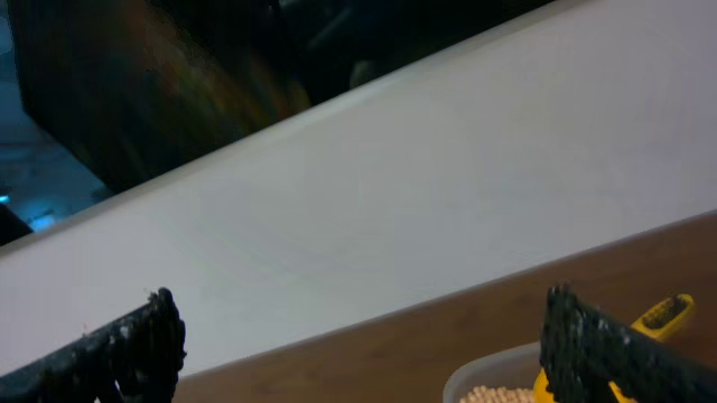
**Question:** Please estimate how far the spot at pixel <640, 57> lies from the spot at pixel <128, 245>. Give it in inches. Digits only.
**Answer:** 35.8

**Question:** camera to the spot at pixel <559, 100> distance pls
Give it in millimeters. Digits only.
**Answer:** 545

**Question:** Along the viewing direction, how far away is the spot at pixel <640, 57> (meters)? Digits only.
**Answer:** 0.520

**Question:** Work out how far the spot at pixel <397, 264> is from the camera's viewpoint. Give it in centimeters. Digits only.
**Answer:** 63.2

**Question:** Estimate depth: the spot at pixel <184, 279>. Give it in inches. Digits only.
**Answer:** 27.1

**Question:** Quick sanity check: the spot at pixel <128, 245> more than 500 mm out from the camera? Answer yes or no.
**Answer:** yes

